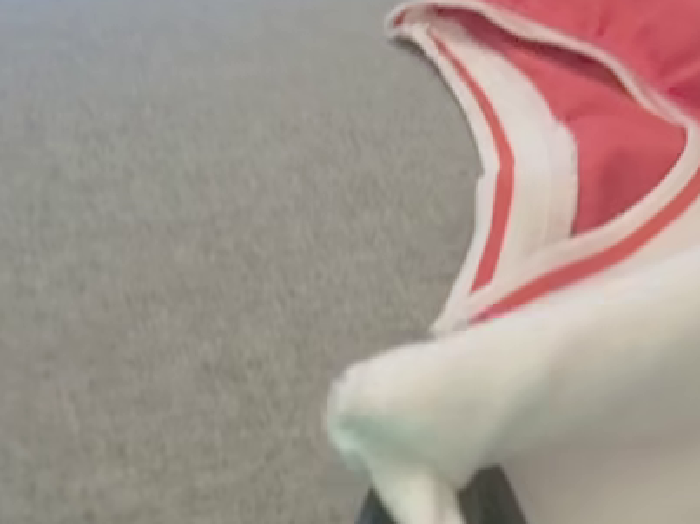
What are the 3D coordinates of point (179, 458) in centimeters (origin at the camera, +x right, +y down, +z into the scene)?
(-2.7, 3.1, 13.5)

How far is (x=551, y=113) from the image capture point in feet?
0.727

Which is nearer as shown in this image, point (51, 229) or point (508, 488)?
point (508, 488)

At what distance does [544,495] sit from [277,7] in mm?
227

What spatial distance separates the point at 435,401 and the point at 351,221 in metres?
0.095

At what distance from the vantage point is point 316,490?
130mm

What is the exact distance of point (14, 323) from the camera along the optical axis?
0.159m

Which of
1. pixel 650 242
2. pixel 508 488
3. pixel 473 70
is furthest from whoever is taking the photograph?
pixel 473 70

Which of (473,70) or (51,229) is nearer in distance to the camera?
(51,229)

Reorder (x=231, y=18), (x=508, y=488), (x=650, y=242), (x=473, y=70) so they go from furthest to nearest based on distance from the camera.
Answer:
(x=231, y=18) > (x=473, y=70) > (x=650, y=242) > (x=508, y=488)

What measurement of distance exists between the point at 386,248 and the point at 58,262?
0.065m

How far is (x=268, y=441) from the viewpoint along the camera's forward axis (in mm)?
138

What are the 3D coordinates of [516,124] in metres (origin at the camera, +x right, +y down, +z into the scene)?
(0.042, -0.034, 0.219)

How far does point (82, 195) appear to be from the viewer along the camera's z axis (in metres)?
0.193

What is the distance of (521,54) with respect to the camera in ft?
0.825

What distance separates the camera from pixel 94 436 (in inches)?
5.45

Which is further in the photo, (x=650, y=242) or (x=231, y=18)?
(x=231, y=18)

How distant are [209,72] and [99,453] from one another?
13.8 centimetres

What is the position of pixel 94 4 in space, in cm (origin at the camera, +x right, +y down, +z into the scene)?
(-8.1, -8.1, 29.9)

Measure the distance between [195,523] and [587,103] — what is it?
0.491 ft

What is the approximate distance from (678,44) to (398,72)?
78 mm

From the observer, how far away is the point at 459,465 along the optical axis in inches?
3.77

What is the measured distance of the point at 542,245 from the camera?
0.545 feet
